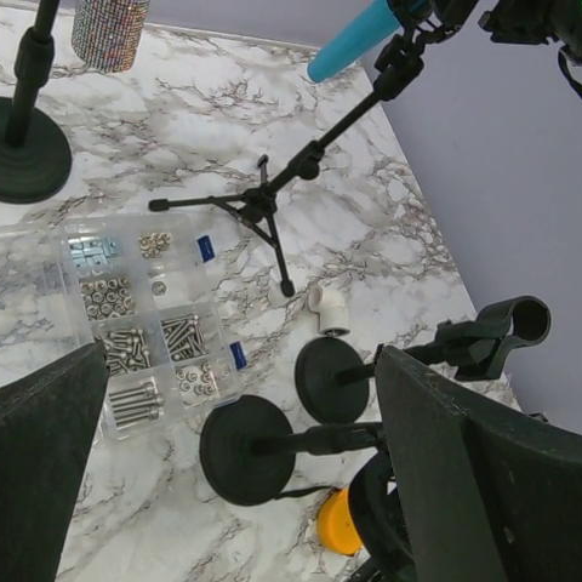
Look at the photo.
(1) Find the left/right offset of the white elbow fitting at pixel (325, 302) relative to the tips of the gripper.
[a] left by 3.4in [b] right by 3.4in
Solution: b
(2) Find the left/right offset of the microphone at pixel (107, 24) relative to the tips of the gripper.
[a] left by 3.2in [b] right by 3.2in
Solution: a
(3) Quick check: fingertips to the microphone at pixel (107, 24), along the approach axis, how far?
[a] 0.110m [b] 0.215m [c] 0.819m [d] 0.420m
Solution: b
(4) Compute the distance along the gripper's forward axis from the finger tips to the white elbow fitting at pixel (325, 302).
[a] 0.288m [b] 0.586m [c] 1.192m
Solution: a
